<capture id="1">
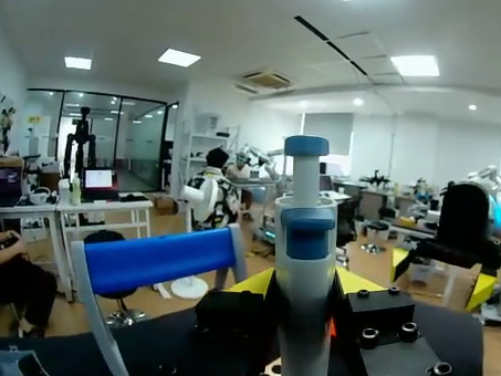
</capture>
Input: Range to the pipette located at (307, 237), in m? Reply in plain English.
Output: Estimated at 0.08 metres.
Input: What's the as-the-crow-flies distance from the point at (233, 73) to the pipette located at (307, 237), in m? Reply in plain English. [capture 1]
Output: About 4.43 metres.
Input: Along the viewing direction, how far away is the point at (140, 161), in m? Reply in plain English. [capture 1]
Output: I'd estimate 5.43 metres.
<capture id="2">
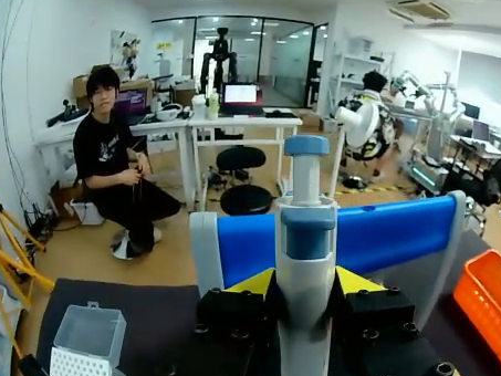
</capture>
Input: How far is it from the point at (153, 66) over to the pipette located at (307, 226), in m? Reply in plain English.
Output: Best guess: 5.87 metres.
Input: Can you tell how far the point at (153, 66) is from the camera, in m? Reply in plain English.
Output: Depth: 4.65 metres.
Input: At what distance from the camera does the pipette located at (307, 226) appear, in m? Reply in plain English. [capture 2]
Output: Somewhere near 0.08 metres.
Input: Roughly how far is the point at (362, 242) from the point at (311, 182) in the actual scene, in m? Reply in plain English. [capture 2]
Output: The distance is about 0.14 metres.
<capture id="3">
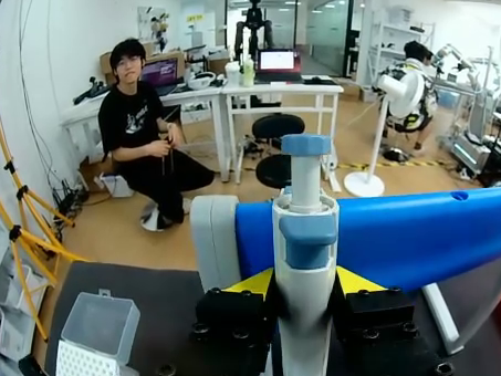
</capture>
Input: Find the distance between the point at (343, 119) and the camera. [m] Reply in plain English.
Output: The camera is 2.83 metres from the point at (343, 119).
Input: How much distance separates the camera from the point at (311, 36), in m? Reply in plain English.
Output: Somewhere near 4.49 metres.
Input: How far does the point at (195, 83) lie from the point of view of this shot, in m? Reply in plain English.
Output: I'd say 1.47 metres.
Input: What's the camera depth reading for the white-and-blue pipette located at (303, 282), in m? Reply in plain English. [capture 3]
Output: Roughly 0.08 metres from the viewpoint.
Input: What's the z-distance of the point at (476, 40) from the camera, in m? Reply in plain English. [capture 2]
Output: 2.11 metres from the camera.
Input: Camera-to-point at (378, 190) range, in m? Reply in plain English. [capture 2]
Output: 2.20 metres, roughly.
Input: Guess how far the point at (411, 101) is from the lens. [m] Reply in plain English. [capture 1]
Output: Maybe 3.33 metres.
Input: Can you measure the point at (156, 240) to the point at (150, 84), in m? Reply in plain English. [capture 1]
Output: roughly 5.67 metres
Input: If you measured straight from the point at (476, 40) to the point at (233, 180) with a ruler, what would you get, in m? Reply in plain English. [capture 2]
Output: Looks like 4.97 metres.
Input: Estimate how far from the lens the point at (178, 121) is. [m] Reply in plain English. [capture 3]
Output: I'd estimate 3.07 metres.
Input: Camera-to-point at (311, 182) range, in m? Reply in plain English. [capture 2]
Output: The depth is 0.09 metres.
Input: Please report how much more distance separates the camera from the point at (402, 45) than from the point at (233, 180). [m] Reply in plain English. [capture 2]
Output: Roughly 1.17 metres farther from the camera.
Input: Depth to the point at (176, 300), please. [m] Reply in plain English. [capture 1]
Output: The point at (176, 300) sits about 1.68 metres away.
